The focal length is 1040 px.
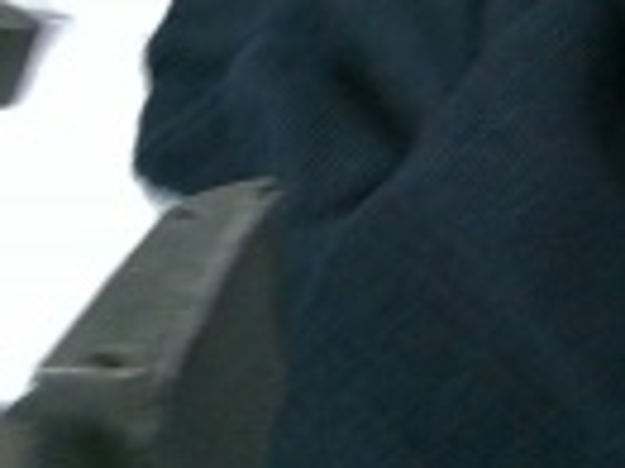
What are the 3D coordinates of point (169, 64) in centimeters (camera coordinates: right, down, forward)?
(-3.6, -4.5, 28.1)

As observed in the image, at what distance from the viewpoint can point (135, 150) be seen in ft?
0.874

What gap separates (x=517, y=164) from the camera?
0.209 metres

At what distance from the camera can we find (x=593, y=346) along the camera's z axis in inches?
7.43

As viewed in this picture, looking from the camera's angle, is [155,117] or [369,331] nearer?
[369,331]

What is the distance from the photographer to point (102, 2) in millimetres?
308

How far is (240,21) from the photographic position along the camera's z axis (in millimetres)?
283

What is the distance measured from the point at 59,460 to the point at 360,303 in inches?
5.18

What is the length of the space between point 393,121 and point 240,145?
0.123 ft

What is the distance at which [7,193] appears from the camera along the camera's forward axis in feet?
0.891

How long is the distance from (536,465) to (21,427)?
123 mm

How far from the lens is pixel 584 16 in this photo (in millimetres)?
230

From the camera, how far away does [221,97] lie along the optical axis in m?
0.266

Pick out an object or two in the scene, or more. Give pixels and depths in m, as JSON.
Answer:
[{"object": "knit", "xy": [589, 327], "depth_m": 0.191}]

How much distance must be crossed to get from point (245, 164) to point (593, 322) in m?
0.096

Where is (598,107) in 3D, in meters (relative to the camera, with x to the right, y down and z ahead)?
(0.062, -0.028, 0.219)

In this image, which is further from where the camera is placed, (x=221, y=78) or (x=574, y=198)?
(x=221, y=78)
